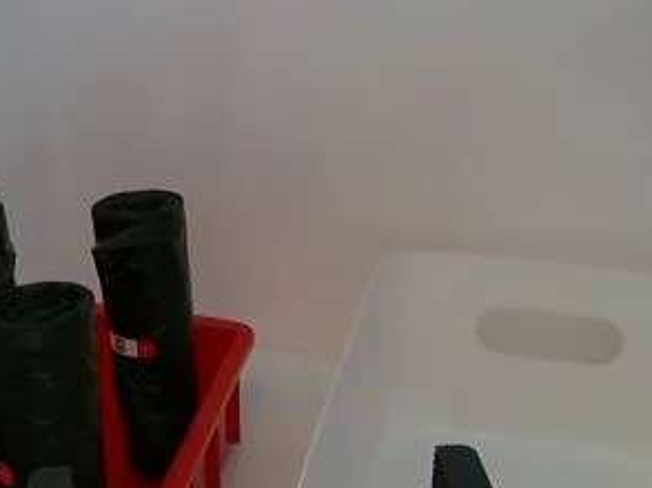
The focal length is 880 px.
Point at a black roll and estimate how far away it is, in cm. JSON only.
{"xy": [140, 227], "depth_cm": 42.7}
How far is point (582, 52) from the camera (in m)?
0.497
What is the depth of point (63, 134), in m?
0.614
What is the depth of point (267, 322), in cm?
62.6
